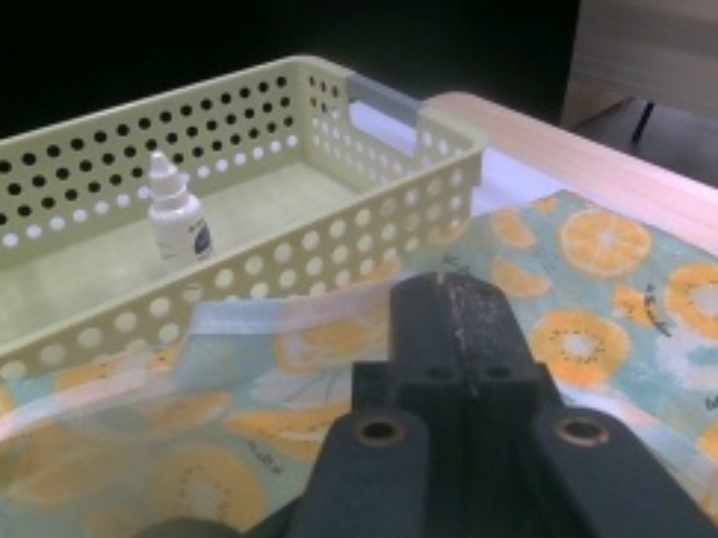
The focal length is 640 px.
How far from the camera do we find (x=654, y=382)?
0.288 meters

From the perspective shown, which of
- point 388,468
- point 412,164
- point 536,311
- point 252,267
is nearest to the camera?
point 388,468

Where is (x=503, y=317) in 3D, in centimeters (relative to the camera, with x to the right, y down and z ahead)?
(2.2, 0.8, 9.8)

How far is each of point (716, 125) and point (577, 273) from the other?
71.45 inches

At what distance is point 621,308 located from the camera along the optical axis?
12.76 inches

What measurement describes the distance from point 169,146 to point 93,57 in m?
0.410

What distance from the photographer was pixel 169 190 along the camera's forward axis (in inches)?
14.30

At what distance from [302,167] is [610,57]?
1.300 m

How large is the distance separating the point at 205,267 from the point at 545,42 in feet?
3.846

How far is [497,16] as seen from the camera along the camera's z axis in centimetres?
116.4

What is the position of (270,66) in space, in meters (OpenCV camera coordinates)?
(-0.064, -0.147, 0.473)

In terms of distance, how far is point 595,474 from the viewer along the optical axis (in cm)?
6.2

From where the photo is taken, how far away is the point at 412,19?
3.460ft

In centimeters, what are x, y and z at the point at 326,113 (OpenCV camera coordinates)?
(-2.3, -11.2, 47.1)

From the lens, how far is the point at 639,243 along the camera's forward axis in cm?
33.9

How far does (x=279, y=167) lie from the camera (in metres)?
0.509

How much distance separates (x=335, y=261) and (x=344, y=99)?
0.169m

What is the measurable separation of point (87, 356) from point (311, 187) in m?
0.251

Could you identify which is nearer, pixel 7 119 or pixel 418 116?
pixel 418 116

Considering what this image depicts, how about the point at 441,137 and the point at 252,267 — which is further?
the point at 441,137

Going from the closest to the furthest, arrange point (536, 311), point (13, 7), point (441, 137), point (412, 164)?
point (536, 311)
point (441, 137)
point (412, 164)
point (13, 7)

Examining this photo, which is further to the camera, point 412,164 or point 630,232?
point 412,164

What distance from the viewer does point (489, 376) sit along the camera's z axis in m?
0.080
